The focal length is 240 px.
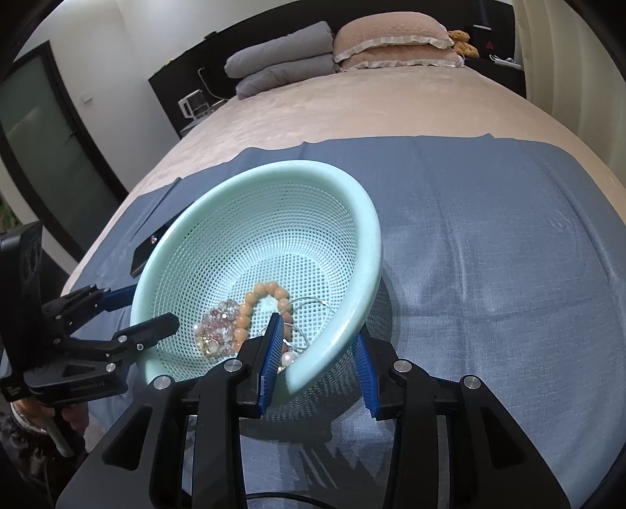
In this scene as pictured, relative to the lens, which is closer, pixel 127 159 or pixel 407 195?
pixel 407 195

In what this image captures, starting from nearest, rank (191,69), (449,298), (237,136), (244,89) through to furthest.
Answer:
(449,298)
(237,136)
(244,89)
(191,69)

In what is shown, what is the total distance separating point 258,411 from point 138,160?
2.15 m

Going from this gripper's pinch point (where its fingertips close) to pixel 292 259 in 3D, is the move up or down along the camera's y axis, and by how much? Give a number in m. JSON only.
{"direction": "up", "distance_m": 0.037}

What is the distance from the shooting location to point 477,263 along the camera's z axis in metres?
0.18

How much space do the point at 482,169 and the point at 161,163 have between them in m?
0.98

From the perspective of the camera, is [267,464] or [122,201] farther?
[122,201]

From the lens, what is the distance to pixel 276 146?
42.8 cm

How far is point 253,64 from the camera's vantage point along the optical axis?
0.96 m

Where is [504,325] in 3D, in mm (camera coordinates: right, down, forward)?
(149, 51, 136)

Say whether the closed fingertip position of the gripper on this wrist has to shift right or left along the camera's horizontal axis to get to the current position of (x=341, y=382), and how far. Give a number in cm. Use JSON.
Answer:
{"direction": "right", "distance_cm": 2.0}

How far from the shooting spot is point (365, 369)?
3.32 inches

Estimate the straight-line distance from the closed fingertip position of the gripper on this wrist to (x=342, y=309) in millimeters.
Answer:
30

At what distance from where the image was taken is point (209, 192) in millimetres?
220

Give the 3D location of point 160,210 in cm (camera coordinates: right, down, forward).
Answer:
(-32.1, -10.6, 43.0)

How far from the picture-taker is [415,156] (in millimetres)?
289

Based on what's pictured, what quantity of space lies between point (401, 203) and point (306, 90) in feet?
2.62

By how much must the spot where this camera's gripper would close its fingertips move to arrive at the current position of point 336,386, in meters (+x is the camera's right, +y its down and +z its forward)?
(0.016, 0.053, 0.023)

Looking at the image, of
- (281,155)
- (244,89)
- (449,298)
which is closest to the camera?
(449,298)

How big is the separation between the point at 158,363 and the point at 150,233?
0.34 m

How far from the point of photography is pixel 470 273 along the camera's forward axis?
0.17m

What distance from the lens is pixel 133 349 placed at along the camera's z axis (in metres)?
0.12

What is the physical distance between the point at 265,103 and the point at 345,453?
1.01 meters

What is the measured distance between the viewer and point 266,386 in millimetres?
75

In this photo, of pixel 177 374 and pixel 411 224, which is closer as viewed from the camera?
pixel 177 374

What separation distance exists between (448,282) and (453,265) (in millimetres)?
18

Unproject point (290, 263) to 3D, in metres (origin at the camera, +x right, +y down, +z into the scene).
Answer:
(-0.020, 0.003, 0.230)
